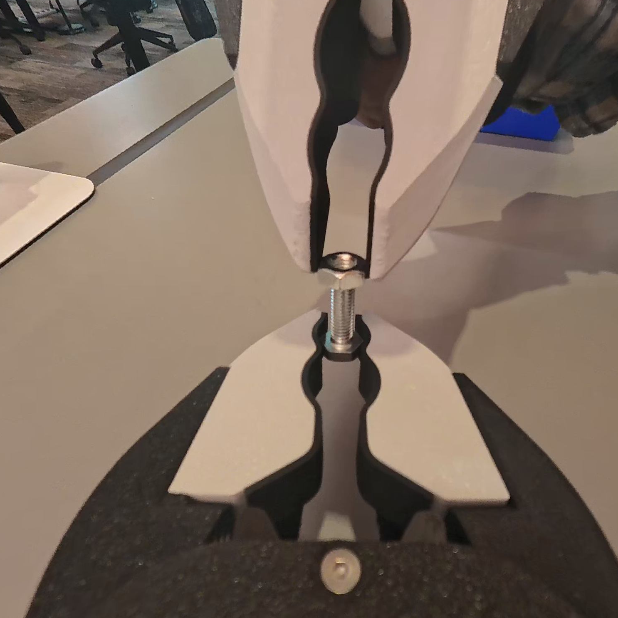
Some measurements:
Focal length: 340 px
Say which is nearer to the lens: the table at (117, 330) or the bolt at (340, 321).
bolt
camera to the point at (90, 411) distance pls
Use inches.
8.4
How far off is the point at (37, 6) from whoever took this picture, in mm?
4247
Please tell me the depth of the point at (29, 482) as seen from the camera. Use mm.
189
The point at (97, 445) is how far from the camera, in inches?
7.8
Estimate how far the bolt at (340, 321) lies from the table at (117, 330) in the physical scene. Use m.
0.207
